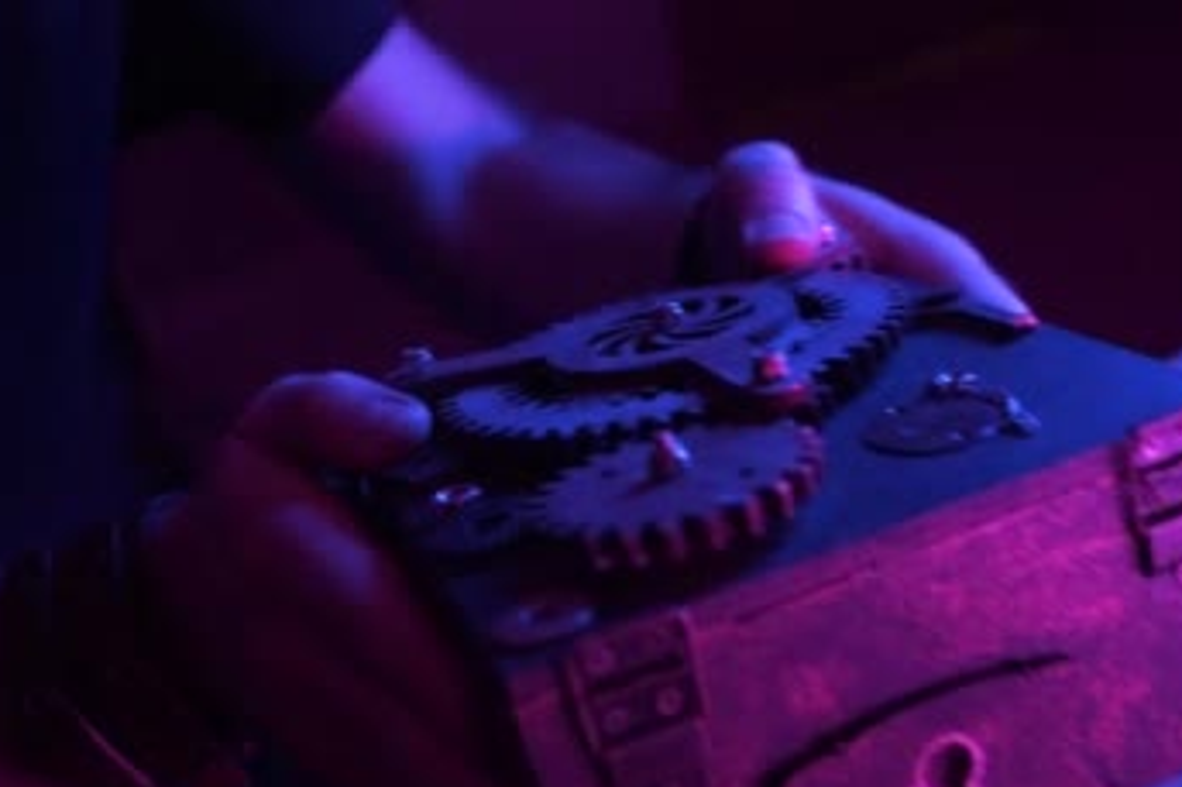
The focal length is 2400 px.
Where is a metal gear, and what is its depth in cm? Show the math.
Pixel: (685, 493)
Endpoints: (544, 527), (819, 462)
Span in the image = sqrt((819 - 544)^2 + (527 - 462)^2) = 283 px
Physical span ≈ 6.4 cm
Distance = focal length * physical span / span in the image = 2400 * 6.4 / 283 = 54.3 cm
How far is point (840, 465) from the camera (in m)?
0.570
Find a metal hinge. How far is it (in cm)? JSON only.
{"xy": [644, 713], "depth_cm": 53.3}
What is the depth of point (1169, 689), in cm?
60.1
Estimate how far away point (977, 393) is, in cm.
58.8
